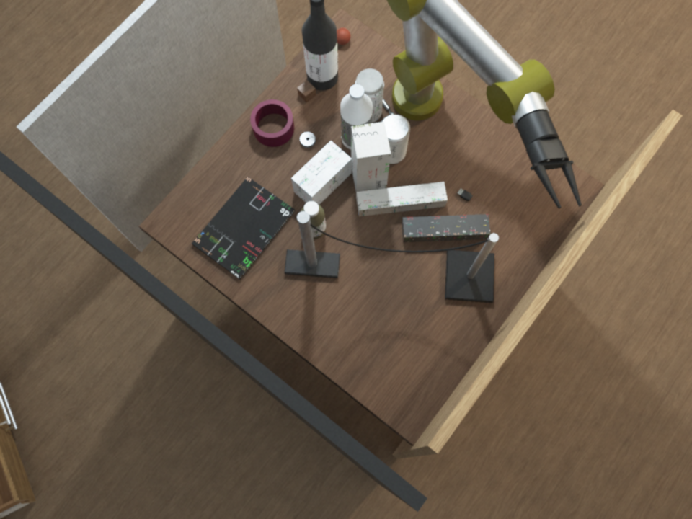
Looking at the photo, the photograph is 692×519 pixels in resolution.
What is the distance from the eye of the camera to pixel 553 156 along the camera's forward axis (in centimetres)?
130.2

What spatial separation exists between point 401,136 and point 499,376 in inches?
37.39

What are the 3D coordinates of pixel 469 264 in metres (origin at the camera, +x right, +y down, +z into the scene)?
(0.272, 0.012, 1.510)

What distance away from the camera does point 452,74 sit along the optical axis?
2.408 m

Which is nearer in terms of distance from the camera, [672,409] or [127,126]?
[127,126]

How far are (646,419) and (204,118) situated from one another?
159.8 centimetres

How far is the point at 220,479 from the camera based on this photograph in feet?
6.645

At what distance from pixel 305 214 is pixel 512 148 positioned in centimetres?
62.0

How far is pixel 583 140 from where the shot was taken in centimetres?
233.2

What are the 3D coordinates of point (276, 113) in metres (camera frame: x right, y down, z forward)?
(-0.166, -0.348, 1.634)

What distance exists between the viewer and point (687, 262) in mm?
2205

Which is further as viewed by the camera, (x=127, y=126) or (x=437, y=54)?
(x=127, y=126)

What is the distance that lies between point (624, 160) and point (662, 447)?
932 mm

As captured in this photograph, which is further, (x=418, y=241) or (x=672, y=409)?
(x=672, y=409)

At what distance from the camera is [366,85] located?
1497 mm

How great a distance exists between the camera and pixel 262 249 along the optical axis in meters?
1.528

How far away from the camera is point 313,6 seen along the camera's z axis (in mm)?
1388
